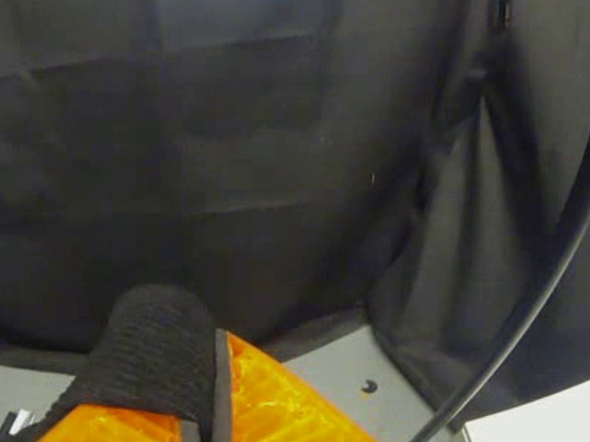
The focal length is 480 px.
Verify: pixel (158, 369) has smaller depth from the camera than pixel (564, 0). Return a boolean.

True

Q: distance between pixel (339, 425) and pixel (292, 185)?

82.8 cm

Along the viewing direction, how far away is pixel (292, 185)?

91.8 cm

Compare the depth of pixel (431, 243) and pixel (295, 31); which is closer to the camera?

Pixel (295, 31)

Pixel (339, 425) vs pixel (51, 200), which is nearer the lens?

Pixel (339, 425)

